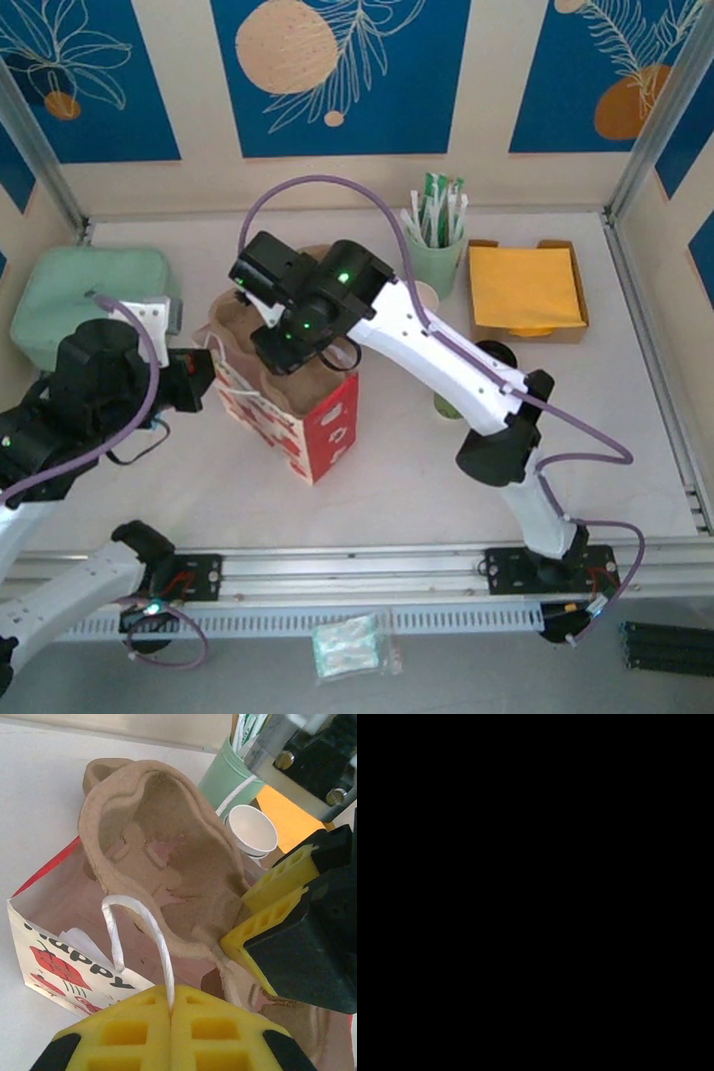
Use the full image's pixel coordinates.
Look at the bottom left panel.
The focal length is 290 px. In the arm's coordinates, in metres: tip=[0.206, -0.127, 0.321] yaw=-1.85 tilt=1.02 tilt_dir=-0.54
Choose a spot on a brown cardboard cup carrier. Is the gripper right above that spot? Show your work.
Brown cardboard cup carrier: at (160, 862)
Spot straight below the gripper: (71, 1044)
Error right in the picture: about 0.021 m
Error up in the picture: about 0.104 m
Picture right, in the arm's axes = (cos(yaw), sin(yaw)) = (cos(-1.85), sin(-1.85)) = (-0.276, -0.961)
Picture up, in the arm's axes = (-sin(yaw), cos(yaw)) = (0.961, -0.276)
Move = error right * picture right + error up * picture up = 0.021 * (-0.276, -0.961) + 0.104 * (0.961, -0.276) = (0.094, -0.049) m
New position = tip + move = (0.206, -0.127) + (0.094, -0.049) = (0.300, -0.176) m
Length of the move = sqrt(0.094^2 + (-0.049)^2) = 0.106 m
Lined up (within 0.02 m)? 0.106 >= 0.02, so no
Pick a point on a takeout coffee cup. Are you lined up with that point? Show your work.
Takeout coffee cup: at (252, 830)
Spot straight below the gripper: (71, 1044)
Error right in the picture: about 0.210 m
Error up in the picture: about 0.285 m
Picture right, in the arm's axes = (cos(yaw), sin(yaw)) = (cos(-1.85), sin(-1.85)) = (-0.276, -0.961)
Picture up, in the arm's axes = (-sin(yaw), cos(yaw)) = (0.961, -0.276)
Move = error right * picture right + error up * picture up = 0.210 * (-0.276, -0.961) + 0.285 * (0.961, -0.276) = (0.216, -0.280) m
New position = tip + move = (0.206, -0.127) + (0.216, -0.280) = (0.422, -0.407) m
Length of the move = sqrt(0.216^2 + (-0.280)^2) = 0.354 m
Lined up (within 0.02 m)? 0.354 >= 0.02, so no
